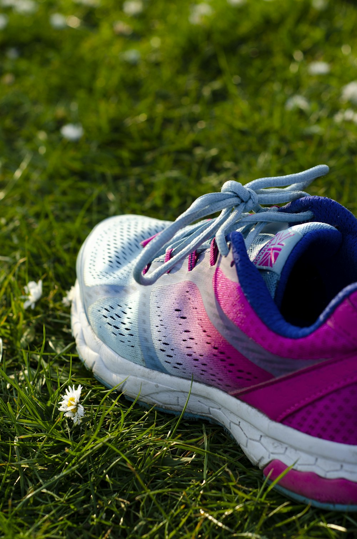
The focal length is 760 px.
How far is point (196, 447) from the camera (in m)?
0.470
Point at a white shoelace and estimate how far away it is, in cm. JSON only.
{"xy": [227, 220], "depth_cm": 46.3}
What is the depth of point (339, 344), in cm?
40.3
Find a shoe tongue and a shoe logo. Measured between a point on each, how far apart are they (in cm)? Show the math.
Shoe tongue: pixel (290, 250), depth ≈ 43.3 cm
Shoe logo: pixel (272, 249), depth ≈ 43.9 cm
Difference in the image plane ≈ 1.0 cm
Depth difference = 43.9 - 43.3 = 0.6 cm
Total distance = √(difference in the image plane² + depth difference²) = √(1.0² + 0.6²) = 1.2 cm
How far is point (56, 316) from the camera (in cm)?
57.9
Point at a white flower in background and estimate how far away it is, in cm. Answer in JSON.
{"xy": [72, 404], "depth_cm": 47.9}
